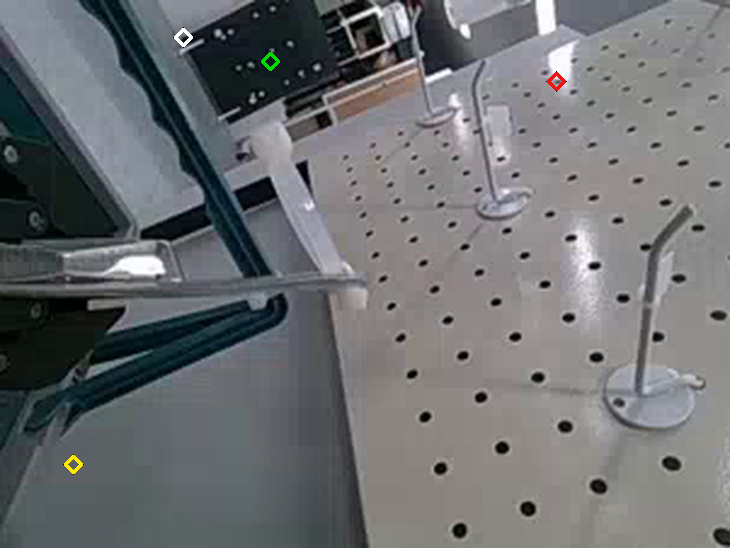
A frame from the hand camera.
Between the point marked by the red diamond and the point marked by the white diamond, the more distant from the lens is the point marked by the white diamond.
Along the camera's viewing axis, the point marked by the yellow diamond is 36.7 cm out.
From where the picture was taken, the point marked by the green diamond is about 453.8 cm away.
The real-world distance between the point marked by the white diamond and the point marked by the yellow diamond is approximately 456.5 cm.
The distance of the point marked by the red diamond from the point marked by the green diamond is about 450.6 cm.
